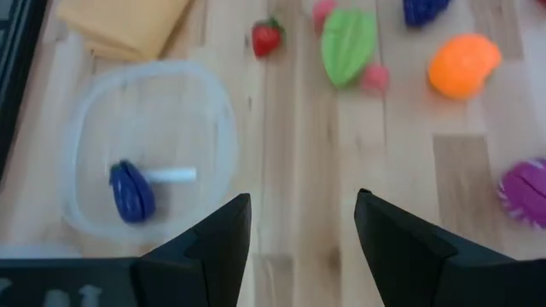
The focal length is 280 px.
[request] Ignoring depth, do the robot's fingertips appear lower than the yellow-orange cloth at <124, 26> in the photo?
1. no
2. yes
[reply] 2
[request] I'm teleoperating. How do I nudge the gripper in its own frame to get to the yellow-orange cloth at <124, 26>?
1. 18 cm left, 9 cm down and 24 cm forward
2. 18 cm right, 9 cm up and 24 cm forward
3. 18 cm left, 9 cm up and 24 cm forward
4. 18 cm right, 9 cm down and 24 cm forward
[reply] 3
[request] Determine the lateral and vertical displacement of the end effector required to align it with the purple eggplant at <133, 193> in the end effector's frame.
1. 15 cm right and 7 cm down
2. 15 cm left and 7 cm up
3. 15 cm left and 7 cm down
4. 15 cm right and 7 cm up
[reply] 3
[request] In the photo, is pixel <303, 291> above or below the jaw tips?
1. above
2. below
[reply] 2
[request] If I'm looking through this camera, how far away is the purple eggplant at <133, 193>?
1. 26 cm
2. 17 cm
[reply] 1
